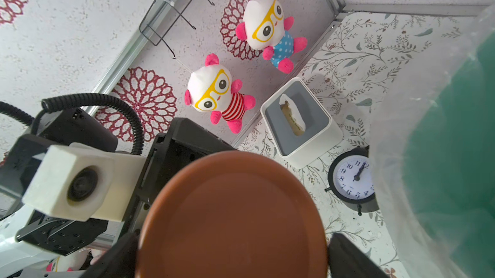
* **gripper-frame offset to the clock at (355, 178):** right 199 mm, then down 142 mm, then forward 217 mm
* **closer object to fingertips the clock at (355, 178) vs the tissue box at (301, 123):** the clock
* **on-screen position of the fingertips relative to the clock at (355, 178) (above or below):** below
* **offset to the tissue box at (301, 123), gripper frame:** right 139 mm, then down 111 mm, then forward 346 mm
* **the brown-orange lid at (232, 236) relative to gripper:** left 1 mm, then up 14 mm, then back 6 mm
